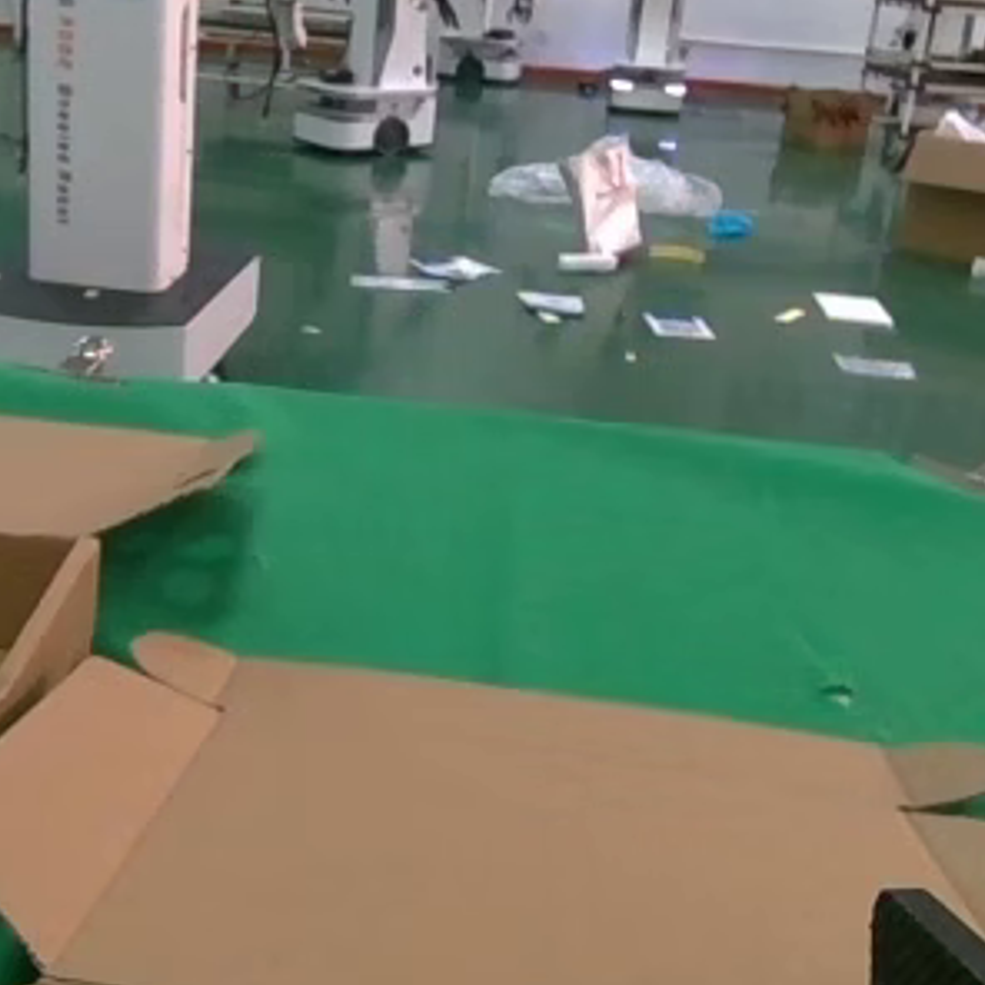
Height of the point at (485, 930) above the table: 36mm
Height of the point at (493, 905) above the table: 34mm
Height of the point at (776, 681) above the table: 0mm
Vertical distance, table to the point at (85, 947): 52mm
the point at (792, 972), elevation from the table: 30mm
